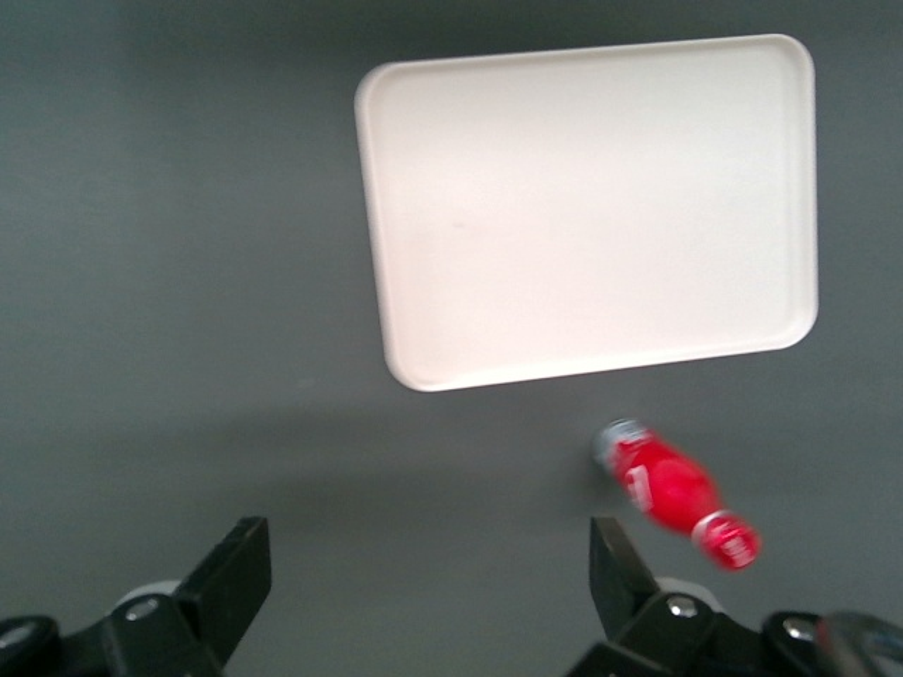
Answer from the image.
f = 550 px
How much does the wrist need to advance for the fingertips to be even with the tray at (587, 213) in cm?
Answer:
Looks like 32.6 centimeters.
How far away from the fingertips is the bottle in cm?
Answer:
About 26.6 centimeters straight-line.
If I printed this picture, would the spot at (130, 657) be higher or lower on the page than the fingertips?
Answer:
The spot at (130, 657) is lower in the picture.
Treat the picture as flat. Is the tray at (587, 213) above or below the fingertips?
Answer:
The tray at (587, 213) appears above the fingertips in the picture.
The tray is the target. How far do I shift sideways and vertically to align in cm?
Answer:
Shift 11.8 centimeters to the right and 12.0 centimeters up.
